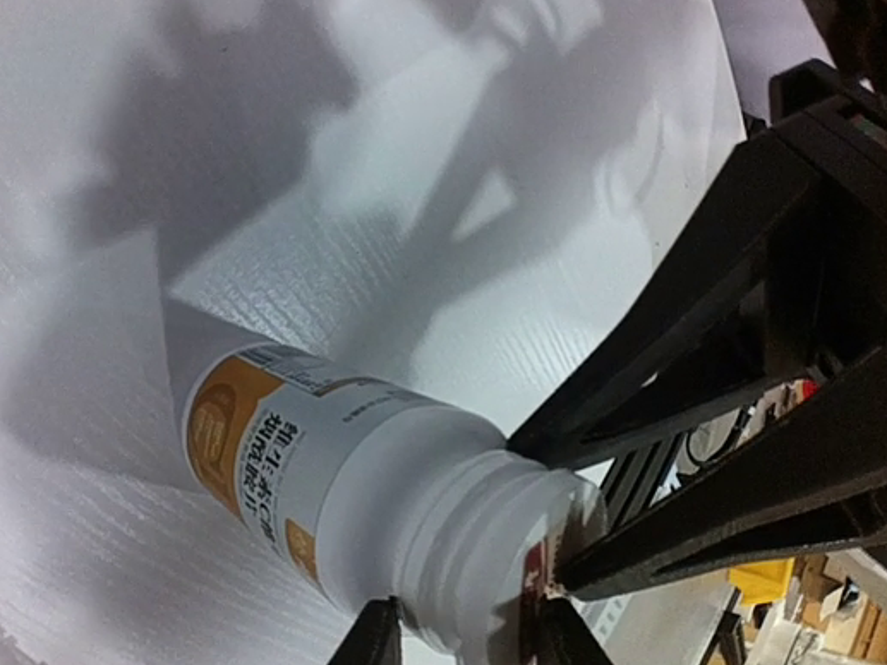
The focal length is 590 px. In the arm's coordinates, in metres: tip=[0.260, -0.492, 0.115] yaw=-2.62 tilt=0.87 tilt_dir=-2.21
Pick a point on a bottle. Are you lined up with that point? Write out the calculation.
Bottle: pixel (388, 492)
Spot straight below the gripper: (460, 622)
Gap right in the image ≈ -0.005 m
Gap up in the image ≈ 0.024 m
Image right, in the arm's axes = (cos(yaw), sin(yaw)) = (cos(-2.62), sin(-2.62)) = (-0.867, -0.498)
Image up, in the arm's axes = (-sin(yaw), cos(yaw)) = (0.498, -0.867)
Move = gap right · image right + gap up · image up = -0.005 · (-0.867, -0.498) + 0.024 · (0.498, -0.867) = (0.016, -0.018) m
Goal = tip + move = (0.260, -0.492) + (0.016, -0.018) = (0.276, -0.510) m
Length of the move = √(0.016² + (-0.018)²) = 0.024 m
Lined up (within 0.02 m)? 0.024 ≥ 0.02, so no
